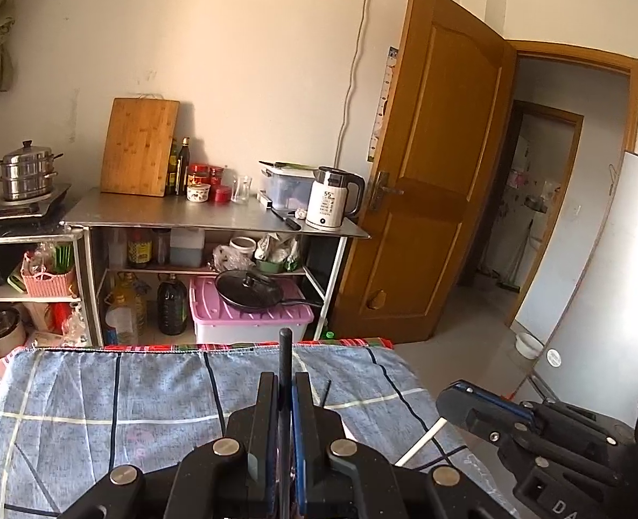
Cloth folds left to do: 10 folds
Query: For this image, is the camera closer to the steel kitchen rack at pixel (216, 215) or not, when compared with the spot at pixel (426, 161)? Return JSON.
Result: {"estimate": true}
Query: Is the kettle at pixel (331, 199) in excess of 0.55 meters from the lens? Return JSON.
Result: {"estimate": true}
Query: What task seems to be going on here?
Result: The robot's gripper is held over a cloth-covered surface in a kitchen, but the exact task isn't clear.
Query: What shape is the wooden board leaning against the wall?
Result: Rectangular
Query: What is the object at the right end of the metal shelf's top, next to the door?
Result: An electric kettle
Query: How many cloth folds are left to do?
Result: There are 10 folds left to do.
Query: At what distance from the camera does the blue checked cloth at pixel (103, 404) appear? Report lengths in metres. Return JSON.
Result: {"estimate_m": 0.39}
Query: Work out how far point (376, 107) is from the camera's viewpoint. Report lengths in metres. Return JSON.
Result: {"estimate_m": 1.65}
